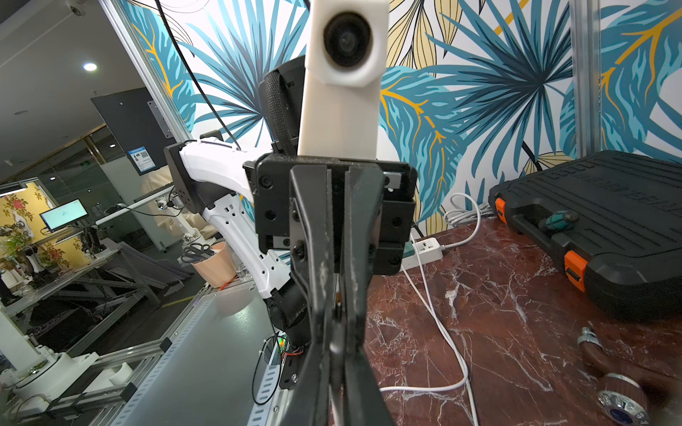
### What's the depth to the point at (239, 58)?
Roughly 24.5 inches

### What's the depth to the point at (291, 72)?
Roughly 7.5 inches

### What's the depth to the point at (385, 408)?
Roughly 2.4 inches

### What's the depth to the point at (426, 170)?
Roughly 26.9 inches

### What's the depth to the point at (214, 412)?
Roughly 18.2 inches

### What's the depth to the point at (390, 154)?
Roughly 26.6 inches

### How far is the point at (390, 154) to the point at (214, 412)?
Roughly 26.7 inches

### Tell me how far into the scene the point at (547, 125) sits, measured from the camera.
Roughly 24.4 inches

